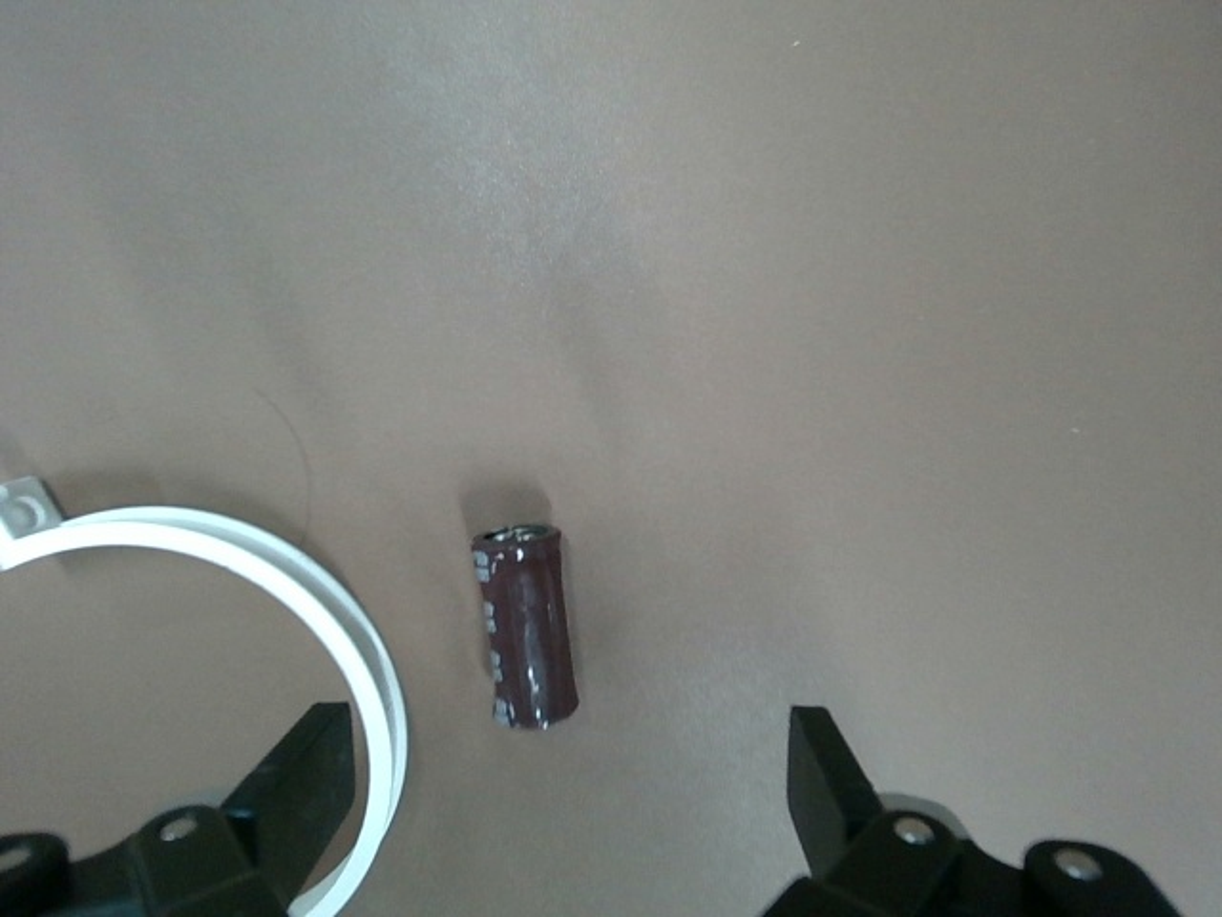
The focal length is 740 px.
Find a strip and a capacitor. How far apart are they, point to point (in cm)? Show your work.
Strip: at (287, 593), depth ≈ 23.2 cm
Capacitor: at (526, 629), depth ≈ 23.5 cm
Difference in the image plane ≈ 7.6 cm
Depth difference = 23.5 - 23.2 = 0.3 cm
Total distance = sqrt(difference in the image plane^2 + depth difference^2) = sqrt(7.6^2 + 0.3^2) = 7.6 cm
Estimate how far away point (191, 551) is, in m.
0.228
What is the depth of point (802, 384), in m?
0.256
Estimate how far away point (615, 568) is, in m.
0.261
